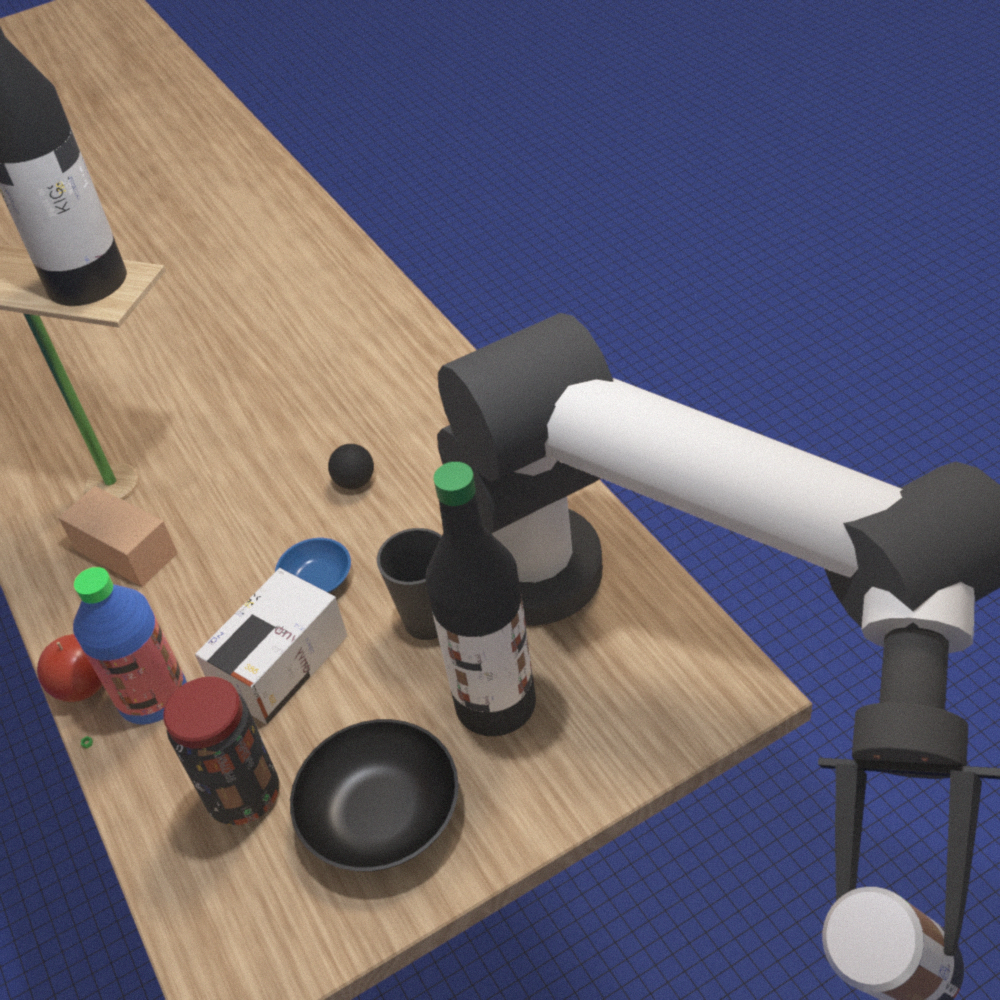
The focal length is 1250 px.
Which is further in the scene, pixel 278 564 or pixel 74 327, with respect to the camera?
pixel 74 327

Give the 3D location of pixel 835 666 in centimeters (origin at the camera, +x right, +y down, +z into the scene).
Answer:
(52.7, 26.2, 196.5)

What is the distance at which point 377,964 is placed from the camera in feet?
3.28

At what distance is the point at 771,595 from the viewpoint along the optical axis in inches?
81.60

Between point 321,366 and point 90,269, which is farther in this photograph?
point 321,366

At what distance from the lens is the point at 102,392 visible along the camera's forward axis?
5.005ft

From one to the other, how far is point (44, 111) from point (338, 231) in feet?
2.30

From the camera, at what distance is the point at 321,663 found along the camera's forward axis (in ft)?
3.96

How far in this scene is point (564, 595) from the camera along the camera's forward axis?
1193 mm

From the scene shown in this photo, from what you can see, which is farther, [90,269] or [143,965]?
[143,965]

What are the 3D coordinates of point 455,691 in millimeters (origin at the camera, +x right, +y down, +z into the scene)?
(-39, 169, 1106)

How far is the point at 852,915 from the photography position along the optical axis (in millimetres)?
829

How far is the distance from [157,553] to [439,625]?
1.333 feet

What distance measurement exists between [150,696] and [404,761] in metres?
0.25

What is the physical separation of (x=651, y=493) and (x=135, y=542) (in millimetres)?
562

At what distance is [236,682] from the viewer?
1.14 m

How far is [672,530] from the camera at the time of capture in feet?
7.19
